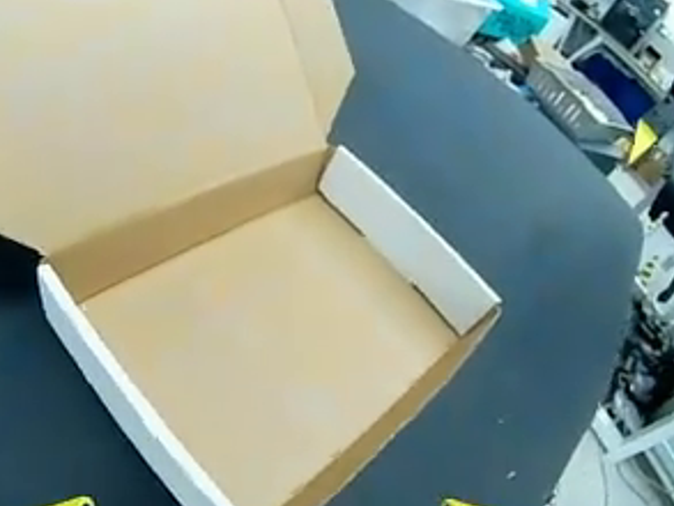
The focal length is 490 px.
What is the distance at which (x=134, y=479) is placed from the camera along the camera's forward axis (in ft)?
0.550

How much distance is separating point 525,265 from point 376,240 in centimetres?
14.8

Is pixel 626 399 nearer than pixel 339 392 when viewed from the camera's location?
No

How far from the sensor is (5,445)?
0.152 metres

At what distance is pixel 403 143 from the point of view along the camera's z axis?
1.361 ft

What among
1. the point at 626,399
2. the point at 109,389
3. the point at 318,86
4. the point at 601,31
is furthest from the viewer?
the point at 601,31

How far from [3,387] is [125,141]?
12.2 centimetres

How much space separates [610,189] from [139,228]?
0.639m

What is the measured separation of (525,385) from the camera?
29.3cm

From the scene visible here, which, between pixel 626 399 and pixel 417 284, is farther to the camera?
pixel 626 399

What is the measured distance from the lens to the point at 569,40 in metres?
3.744

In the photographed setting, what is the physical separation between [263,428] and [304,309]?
7.2 cm

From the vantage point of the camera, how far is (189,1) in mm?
225

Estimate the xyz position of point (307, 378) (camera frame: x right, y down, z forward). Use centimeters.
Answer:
(-1.4, 6.1, 22.9)

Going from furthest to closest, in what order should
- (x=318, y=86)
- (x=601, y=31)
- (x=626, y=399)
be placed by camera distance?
(x=601, y=31) → (x=626, y=399) → (x=318, y=86)

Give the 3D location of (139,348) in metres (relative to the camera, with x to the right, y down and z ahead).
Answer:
(-0.089, 0.042, 0.203)

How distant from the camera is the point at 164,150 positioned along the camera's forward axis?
21.5 cm

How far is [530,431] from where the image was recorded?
10.65 inches

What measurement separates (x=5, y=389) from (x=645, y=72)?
4583 mm

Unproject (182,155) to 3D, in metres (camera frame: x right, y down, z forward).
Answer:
(-0.072, -0.049, 0.223)

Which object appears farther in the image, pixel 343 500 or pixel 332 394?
pixel 332 394

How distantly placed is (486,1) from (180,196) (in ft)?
4.573

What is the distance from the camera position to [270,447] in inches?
7.83
